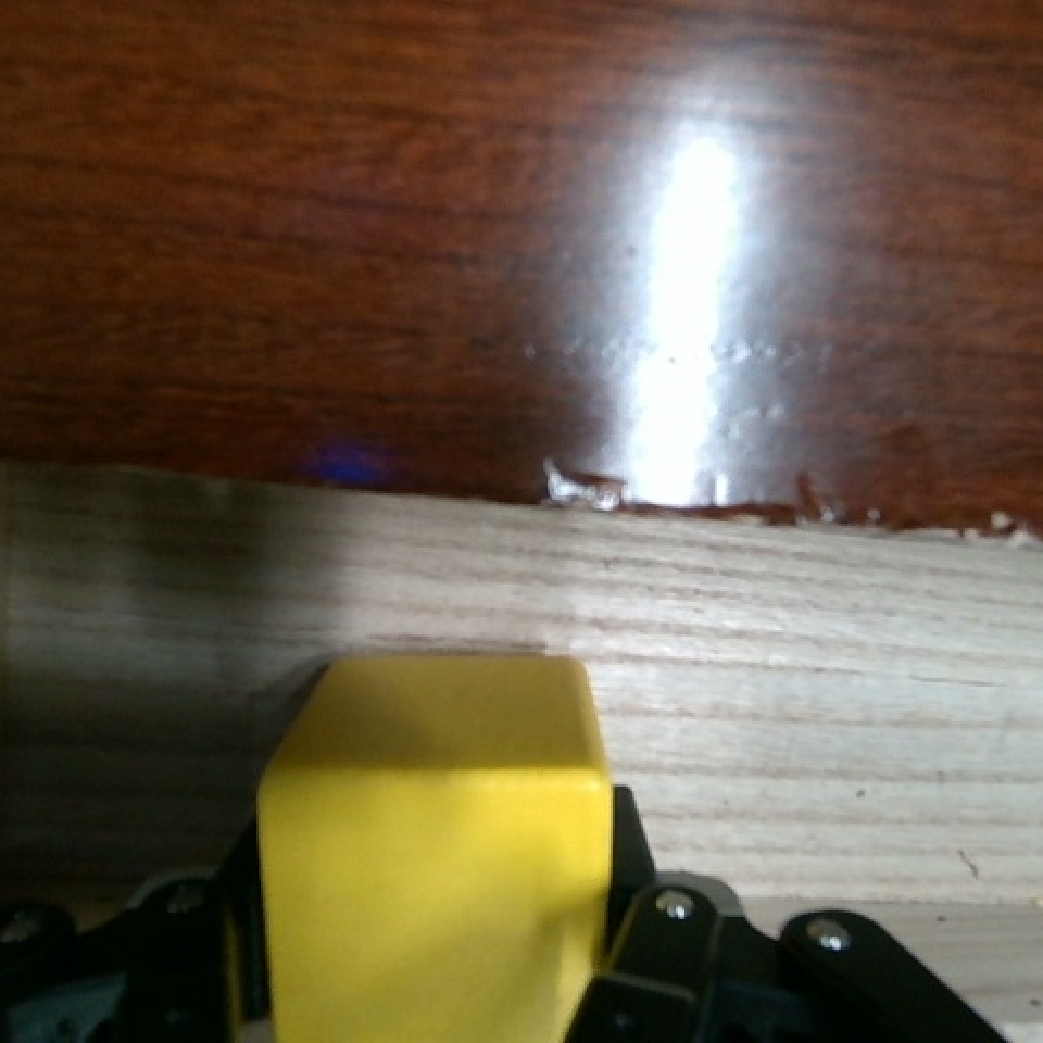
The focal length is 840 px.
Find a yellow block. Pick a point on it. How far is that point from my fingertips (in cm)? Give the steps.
Where the fingertips would meet: pixel (458, 831), depth ≈ 16.4 cm
Yellow block: pixel (433, 798), depth ≈ 11.7 cm
Ahead = object depth − fingertip depth = 11.7 − 16.4 = -4.7 cm
Right of the fingertips ≈ 0.0 cm
Down from the fingertips ≈ -2.2 cm
Total distance = √(ahead² + right² + down²) = √((-4.7)² + 0.0² + (-2.2)²) = 5.2 cm
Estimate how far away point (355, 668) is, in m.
0.157
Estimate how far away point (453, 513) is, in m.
0.168
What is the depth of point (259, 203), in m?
0.075
